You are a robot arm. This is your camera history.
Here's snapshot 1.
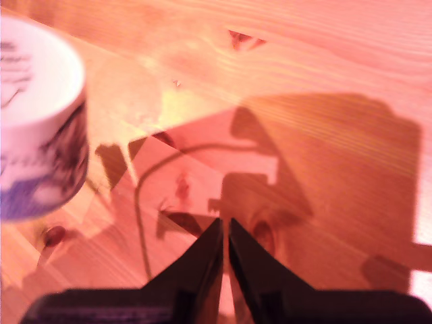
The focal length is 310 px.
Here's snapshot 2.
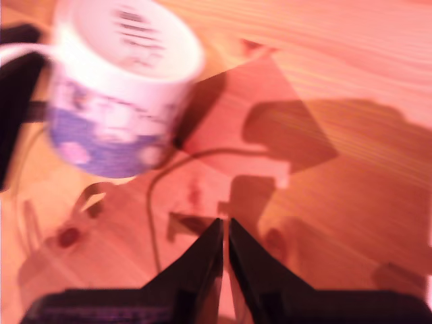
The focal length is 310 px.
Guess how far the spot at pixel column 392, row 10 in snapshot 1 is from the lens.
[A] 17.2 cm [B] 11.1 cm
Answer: [A]
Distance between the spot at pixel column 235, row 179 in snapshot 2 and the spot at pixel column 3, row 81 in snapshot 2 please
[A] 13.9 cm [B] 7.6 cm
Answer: [A]
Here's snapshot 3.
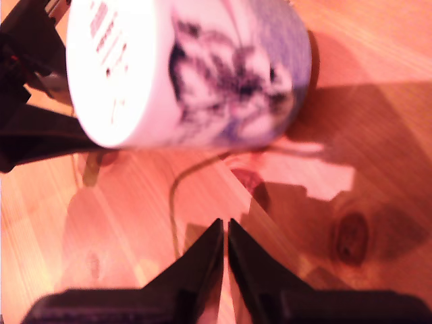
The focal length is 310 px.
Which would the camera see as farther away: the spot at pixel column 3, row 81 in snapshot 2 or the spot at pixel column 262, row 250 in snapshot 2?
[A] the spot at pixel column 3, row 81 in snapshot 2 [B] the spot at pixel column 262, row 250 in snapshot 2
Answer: [A]
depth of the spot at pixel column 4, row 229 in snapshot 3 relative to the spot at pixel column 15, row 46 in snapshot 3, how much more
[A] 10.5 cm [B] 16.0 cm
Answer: [B]
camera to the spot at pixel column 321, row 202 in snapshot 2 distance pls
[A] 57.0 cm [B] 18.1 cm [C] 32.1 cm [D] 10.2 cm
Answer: [B]
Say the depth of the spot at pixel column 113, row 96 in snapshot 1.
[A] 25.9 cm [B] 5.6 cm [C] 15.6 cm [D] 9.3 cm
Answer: [A]
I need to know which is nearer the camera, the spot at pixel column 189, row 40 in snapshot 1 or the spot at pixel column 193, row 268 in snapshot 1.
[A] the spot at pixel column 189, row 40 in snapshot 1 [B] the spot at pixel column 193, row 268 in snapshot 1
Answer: [B]
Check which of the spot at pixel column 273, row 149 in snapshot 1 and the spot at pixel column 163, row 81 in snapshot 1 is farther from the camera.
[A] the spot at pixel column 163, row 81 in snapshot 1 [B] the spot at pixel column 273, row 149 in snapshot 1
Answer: [A]
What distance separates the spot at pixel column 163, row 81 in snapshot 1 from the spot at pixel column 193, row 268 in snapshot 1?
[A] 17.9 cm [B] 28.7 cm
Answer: [A]
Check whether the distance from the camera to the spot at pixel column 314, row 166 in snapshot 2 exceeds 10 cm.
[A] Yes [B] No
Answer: [A]
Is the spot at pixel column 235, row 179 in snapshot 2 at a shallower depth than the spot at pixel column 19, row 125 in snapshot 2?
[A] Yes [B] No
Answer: [B]
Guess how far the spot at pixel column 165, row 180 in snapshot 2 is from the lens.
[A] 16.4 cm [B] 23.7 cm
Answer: [B]
